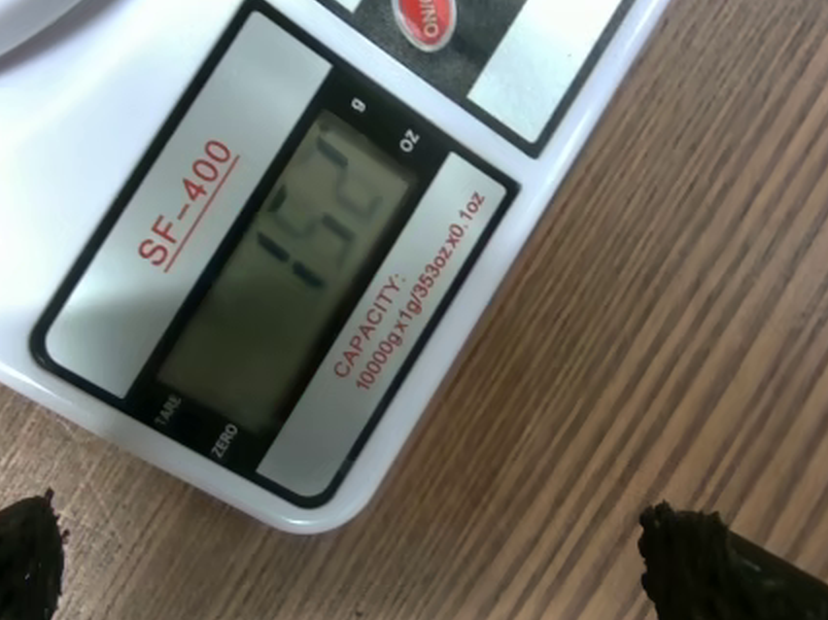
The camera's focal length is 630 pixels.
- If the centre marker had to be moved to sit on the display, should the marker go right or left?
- left
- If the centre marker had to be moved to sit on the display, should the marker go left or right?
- left
